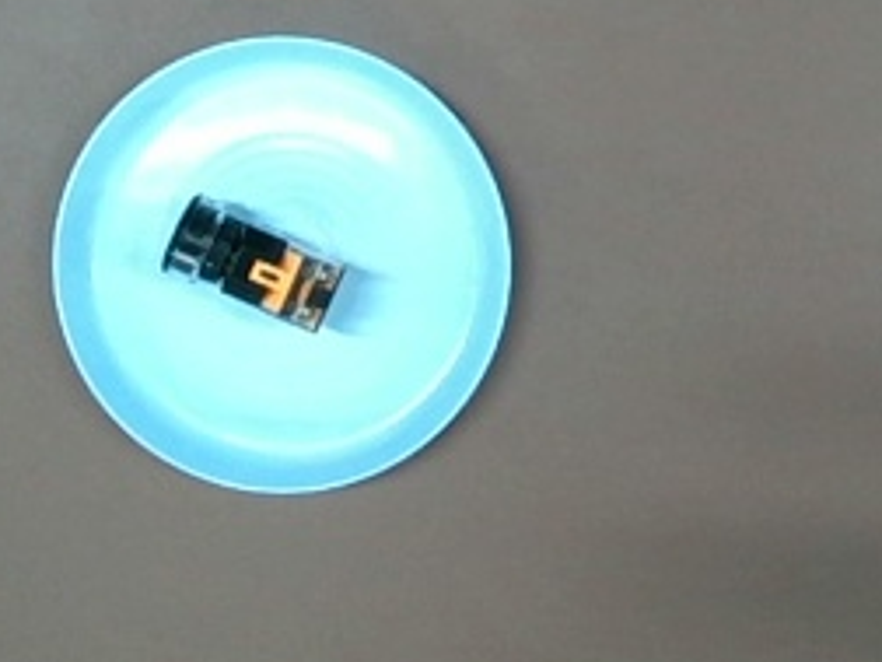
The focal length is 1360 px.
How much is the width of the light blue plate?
Looks like 185mm.
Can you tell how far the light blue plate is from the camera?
The camera is 562mm from the light blue plate.
